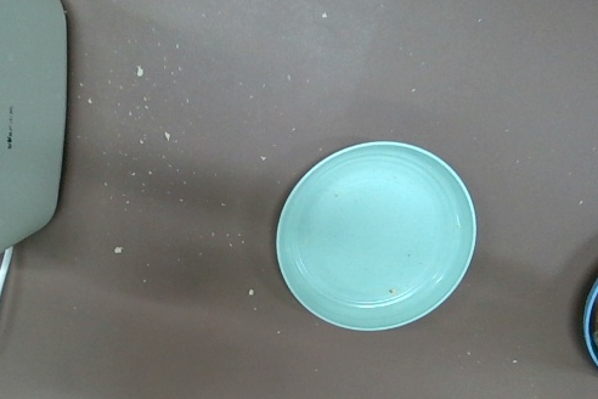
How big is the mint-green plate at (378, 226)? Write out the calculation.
True size ≈ 19.7 cm
Edges: (277, 236), (475, 236)
Size in pixels = 475 - 277 = 198 px
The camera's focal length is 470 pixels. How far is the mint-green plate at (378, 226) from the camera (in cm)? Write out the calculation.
Distance from the camera = focal length * true size / size in pixels = 470 * 19.7 / 198 = 46.8 cm
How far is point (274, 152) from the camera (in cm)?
47.2
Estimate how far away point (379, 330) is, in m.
0.510
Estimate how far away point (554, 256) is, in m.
0.493
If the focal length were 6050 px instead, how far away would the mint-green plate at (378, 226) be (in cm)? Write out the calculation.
Distance from the camera = focal length * true size / size in pixels = 6050 * 19.7 / 198 = 601.9 cm
